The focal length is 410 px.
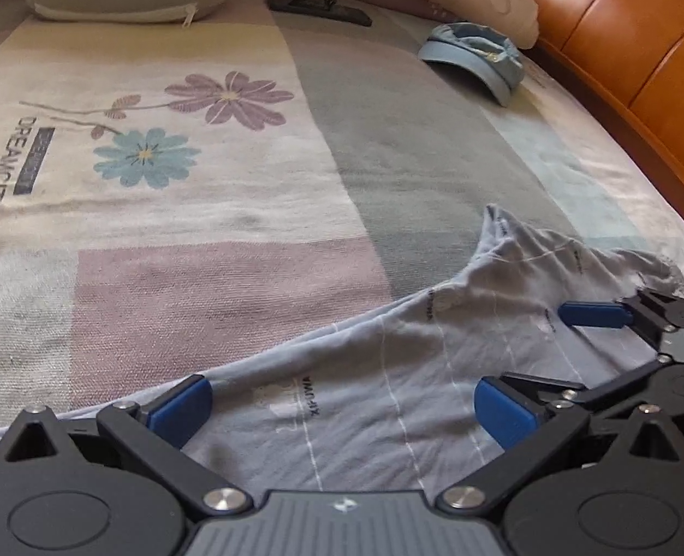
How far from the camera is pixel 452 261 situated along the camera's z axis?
0.866 feet

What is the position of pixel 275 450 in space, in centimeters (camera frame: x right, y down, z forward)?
(-2.7, 7.0, 15.3)

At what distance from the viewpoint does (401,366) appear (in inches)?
7.74

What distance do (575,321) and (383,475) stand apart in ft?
0.624

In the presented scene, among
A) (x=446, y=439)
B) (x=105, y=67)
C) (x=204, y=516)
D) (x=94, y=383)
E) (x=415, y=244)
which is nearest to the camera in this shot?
(x=204, y=516)

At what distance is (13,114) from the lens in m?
0.222

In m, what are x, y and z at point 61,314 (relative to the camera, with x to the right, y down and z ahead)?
(-0.133, 0.017, 0.159)

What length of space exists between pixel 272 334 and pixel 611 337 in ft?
0.867

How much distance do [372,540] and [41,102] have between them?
36.0cm

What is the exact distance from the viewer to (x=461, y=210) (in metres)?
0.308

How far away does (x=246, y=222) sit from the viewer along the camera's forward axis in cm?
23.3

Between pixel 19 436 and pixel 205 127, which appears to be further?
pixel 205 127

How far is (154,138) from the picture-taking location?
0.255 m

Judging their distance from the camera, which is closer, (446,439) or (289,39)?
(446,439)

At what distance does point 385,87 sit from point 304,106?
12.6 centimetres

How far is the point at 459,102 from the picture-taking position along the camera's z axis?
18.02 inches

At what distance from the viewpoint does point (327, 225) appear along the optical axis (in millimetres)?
252
